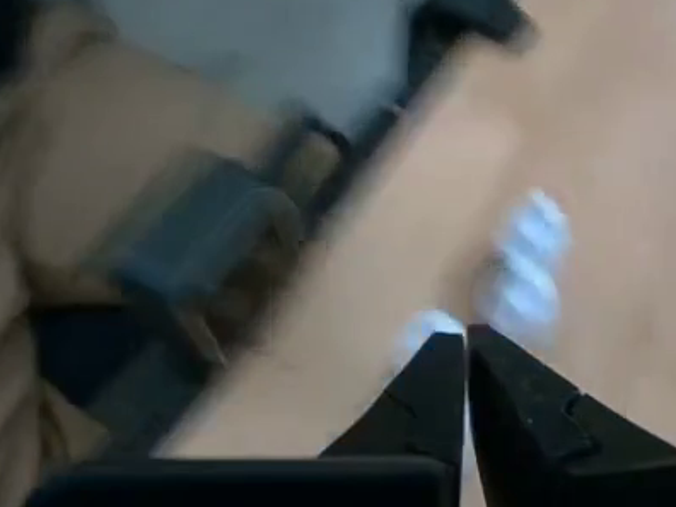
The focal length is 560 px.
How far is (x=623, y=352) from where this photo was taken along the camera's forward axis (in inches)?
7.07

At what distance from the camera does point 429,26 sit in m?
0.275

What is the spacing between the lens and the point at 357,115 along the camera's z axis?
0.243m

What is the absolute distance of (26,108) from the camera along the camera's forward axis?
0.499m

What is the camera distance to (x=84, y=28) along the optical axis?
0.561 m

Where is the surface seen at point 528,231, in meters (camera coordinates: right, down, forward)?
(0.056, -0.006, 0.157)

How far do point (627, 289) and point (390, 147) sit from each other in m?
0.110

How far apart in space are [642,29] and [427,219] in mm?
178

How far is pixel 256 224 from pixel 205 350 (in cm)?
3.7

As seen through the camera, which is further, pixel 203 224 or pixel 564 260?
pixel 564 260

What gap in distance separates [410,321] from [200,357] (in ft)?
0.225

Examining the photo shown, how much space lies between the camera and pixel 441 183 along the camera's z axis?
0.723 ft

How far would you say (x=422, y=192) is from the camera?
0.218 metres

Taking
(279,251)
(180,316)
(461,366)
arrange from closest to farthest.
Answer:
(461,366) → (180,316) → (279,251)

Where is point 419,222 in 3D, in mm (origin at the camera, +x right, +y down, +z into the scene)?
(31, -12, 210)

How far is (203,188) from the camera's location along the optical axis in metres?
0.152

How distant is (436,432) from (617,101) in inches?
9.34

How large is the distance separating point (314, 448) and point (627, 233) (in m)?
0.142

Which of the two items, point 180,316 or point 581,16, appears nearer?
point 180,316

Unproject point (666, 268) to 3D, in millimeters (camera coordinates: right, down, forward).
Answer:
(125, 6, 197)

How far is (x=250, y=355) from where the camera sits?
183mm

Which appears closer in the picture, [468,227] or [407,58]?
[468,227]

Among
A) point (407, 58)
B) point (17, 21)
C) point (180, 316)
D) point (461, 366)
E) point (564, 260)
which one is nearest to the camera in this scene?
point (461, 366)
